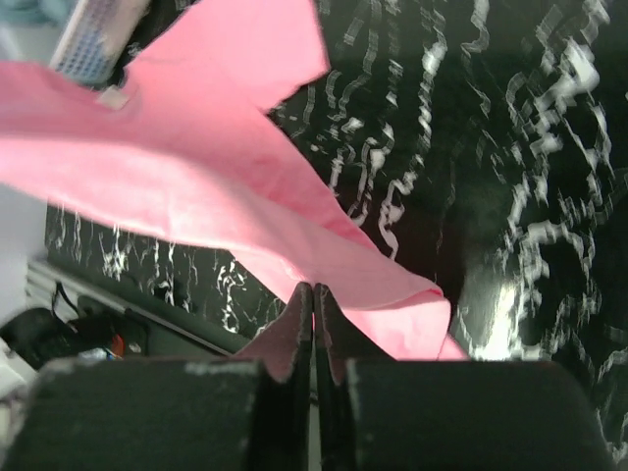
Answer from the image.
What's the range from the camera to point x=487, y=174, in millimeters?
Close to 357 mm.

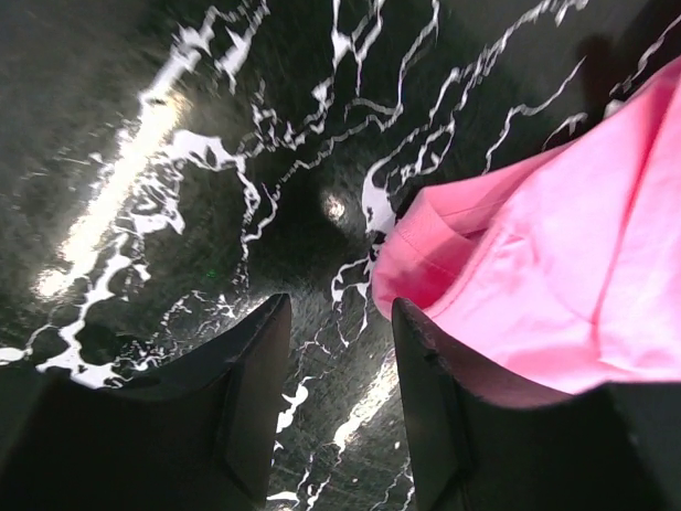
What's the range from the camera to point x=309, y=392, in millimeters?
Close to 212 mm.

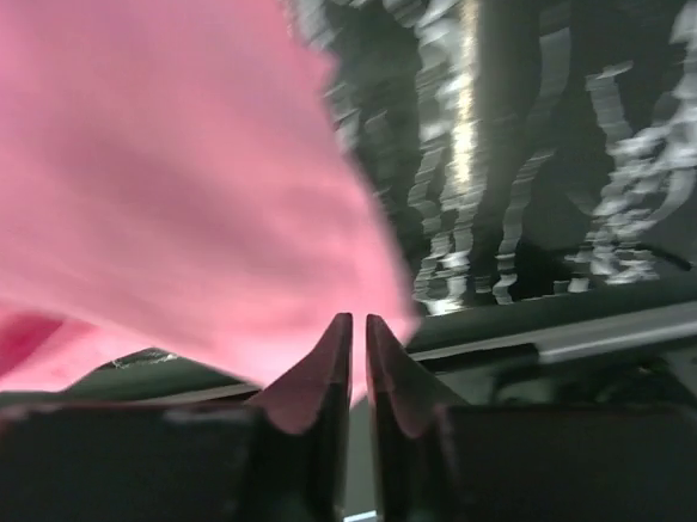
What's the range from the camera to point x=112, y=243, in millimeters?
Close to 192 mm.

